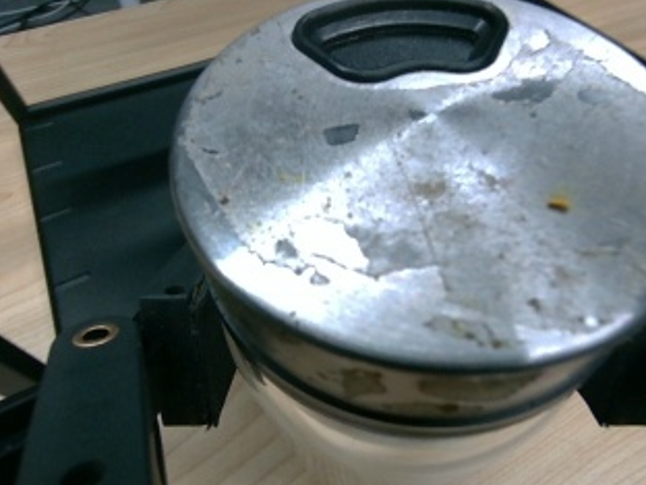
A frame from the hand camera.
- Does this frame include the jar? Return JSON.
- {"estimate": true}
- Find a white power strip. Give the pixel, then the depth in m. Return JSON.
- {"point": null, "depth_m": null}
